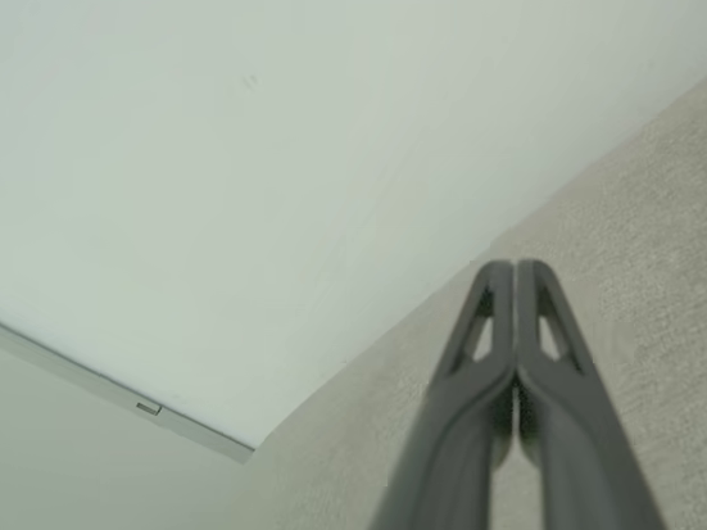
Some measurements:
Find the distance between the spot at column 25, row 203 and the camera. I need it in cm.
94.2 centimetres.
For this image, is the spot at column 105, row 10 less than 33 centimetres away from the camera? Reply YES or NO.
NO.
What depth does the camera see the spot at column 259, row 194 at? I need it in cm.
81.2 centimetres.
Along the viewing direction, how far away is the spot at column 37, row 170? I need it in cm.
89.4 centimetres.
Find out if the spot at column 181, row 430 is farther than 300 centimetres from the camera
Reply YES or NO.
NO.
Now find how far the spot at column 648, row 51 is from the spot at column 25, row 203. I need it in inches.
32.1 inches.
